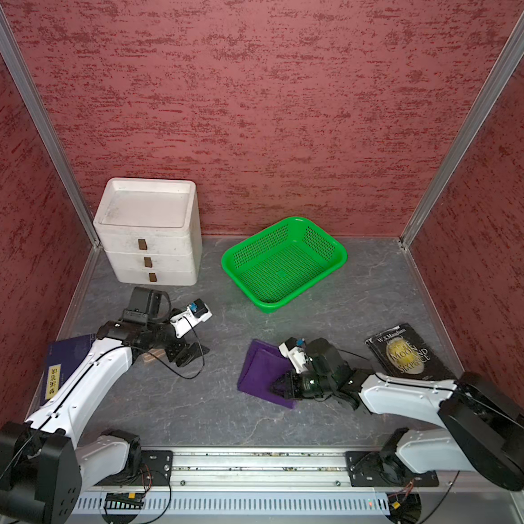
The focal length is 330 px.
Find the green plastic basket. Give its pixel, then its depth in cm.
(269, 266), 114.1 cm
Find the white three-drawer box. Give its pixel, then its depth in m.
(150, 230), 0.903 m
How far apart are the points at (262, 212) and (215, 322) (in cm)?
44.2
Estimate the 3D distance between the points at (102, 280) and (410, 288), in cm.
105.0
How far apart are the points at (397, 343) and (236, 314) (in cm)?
48.0
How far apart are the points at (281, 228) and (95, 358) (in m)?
0.797
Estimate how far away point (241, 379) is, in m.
0.876
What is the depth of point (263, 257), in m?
1.158
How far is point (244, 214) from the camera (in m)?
1.187
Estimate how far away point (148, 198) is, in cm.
101.2
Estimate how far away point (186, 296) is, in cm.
106.5
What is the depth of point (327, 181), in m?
1.076
